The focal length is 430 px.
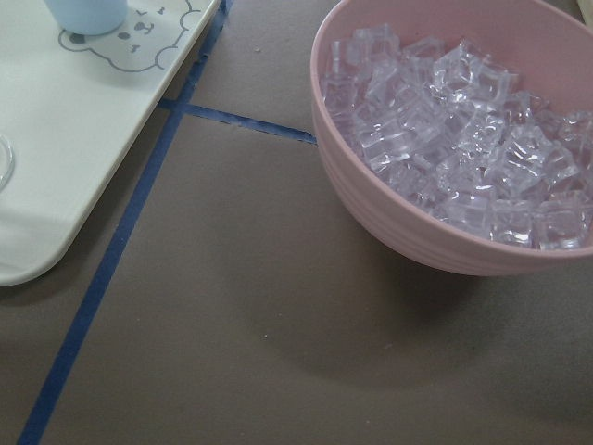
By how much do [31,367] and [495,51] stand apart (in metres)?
0.352

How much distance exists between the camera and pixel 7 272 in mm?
244

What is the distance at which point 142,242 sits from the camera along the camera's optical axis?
0.265 m

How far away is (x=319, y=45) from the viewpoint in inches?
9.05

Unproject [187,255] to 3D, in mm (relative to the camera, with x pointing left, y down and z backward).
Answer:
(67, 19, -265)

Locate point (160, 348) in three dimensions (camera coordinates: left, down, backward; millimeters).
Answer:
(75, 68, -237)

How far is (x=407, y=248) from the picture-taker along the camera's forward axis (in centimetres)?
22.1

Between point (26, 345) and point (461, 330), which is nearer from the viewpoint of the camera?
point (26, 345)

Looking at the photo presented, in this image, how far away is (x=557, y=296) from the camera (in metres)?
0.284

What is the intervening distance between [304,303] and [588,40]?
24.7 cm

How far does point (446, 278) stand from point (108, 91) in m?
0.274

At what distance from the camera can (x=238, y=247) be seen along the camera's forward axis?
0.273 meters

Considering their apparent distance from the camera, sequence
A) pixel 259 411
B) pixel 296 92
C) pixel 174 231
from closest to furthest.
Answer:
pixel 259 411 → pixel 174 231 → pixel 296 92

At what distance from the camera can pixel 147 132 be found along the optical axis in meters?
0.306

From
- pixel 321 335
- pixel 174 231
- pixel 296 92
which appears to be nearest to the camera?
pixel 321 335

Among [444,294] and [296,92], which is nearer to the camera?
[444,294]

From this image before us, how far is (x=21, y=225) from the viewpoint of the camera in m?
0.260

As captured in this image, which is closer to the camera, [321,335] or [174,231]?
[321,335]

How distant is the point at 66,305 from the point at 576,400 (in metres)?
0.300

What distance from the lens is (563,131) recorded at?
27.4 cm

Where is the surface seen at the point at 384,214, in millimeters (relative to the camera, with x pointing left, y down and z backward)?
(-41, -5, -205)

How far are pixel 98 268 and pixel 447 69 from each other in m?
0.246

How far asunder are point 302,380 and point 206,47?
0.272 meters
